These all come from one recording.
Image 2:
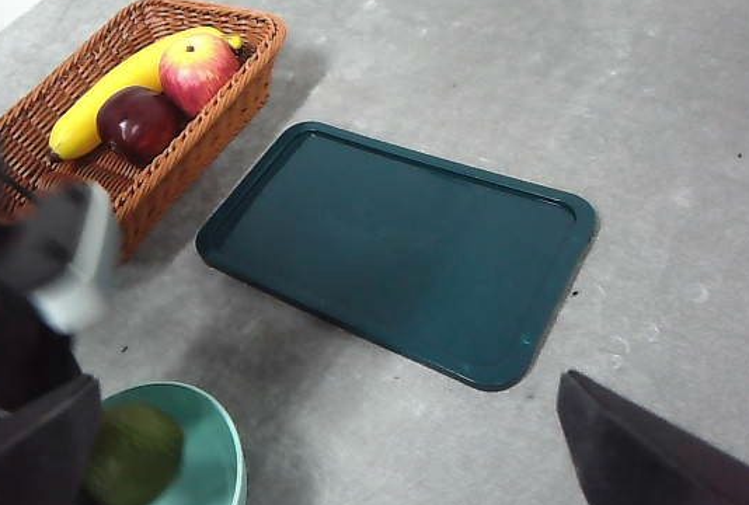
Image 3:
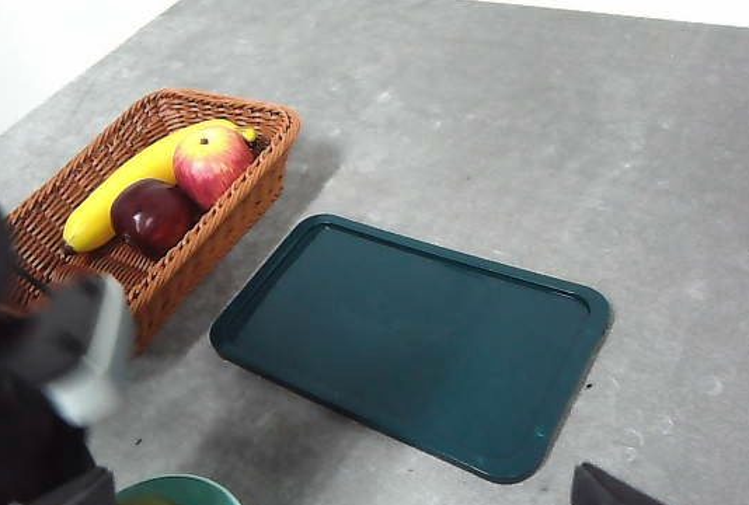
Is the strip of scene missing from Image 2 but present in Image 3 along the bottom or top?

top

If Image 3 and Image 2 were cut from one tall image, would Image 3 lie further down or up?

up

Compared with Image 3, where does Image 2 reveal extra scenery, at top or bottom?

bottom

